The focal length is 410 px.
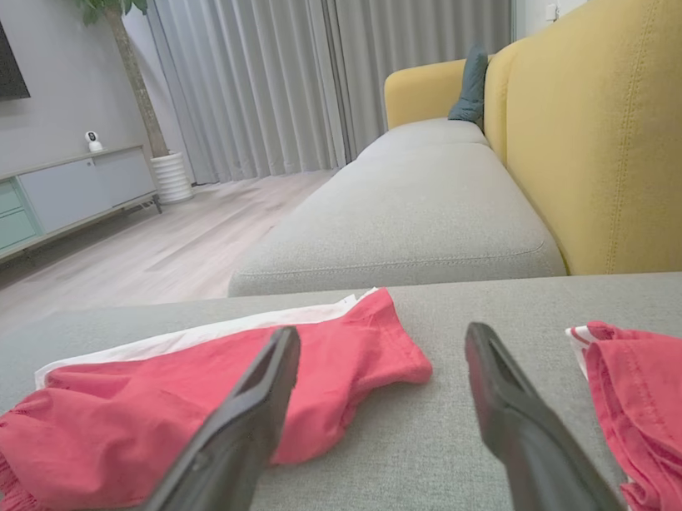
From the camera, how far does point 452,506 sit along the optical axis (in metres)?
0.185

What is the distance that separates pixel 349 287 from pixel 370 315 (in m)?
0.329

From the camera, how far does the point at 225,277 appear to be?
1.707 m

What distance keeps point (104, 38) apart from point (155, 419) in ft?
12.902

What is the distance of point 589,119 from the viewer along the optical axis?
521 millimetres

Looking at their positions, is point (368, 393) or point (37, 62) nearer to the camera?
point (368, 393)

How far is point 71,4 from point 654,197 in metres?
3.833

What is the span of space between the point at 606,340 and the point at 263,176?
4.141m

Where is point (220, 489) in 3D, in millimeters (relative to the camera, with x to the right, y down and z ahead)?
(-19, 36, 61)

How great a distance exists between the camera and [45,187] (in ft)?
7.837

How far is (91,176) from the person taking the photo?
268.2cm

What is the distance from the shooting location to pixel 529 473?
64 mm

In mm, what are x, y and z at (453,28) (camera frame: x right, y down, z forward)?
(894, -1788, 3379)

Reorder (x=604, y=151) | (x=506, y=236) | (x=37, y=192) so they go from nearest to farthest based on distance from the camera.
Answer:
(x=604, y=151), (x=506, y=236), (x=37, y=192)

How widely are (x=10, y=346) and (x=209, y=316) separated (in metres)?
0.254

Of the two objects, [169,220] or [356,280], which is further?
[169,220]

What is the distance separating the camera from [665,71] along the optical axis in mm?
419

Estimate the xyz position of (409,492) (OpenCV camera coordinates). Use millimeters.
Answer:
(35, 123, 197)

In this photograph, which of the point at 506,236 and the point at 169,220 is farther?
the point at 169,220

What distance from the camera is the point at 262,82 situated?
387.0cm

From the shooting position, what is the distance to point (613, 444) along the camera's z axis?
18.2 cm

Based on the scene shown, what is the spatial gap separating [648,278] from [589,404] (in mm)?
229

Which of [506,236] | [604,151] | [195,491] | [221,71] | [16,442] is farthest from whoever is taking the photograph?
[221,71]
